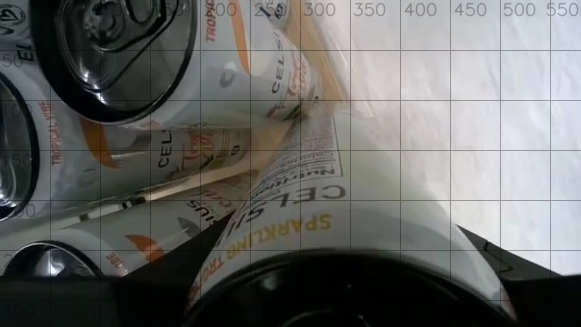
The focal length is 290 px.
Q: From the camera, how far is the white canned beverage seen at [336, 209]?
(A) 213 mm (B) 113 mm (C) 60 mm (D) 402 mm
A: C
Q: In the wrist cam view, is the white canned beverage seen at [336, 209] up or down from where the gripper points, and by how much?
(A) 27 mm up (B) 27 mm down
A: A
